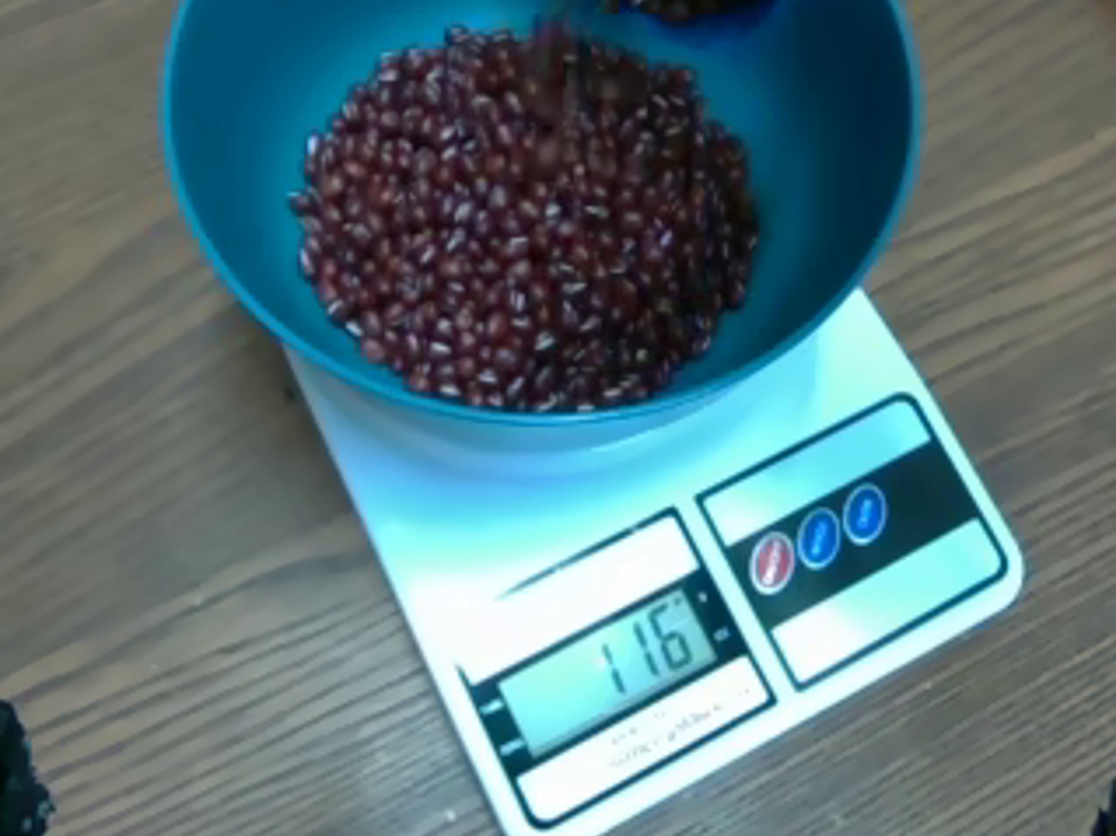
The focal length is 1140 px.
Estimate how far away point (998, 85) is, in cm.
37.7
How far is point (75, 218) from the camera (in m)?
0.34
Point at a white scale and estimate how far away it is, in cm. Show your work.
Location: (666, 578)
Endpoints: (408, 614), (914, 374)
Span in pixels = sqrt((914 - 408)^2 + (614 - 374)^2) = 560 px
True span ≈ 14.9 cm
Distance = focal length * true span / span in pixels = 1140 * 14.9 / 560 = 30.3 cm
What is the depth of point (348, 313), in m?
0.28
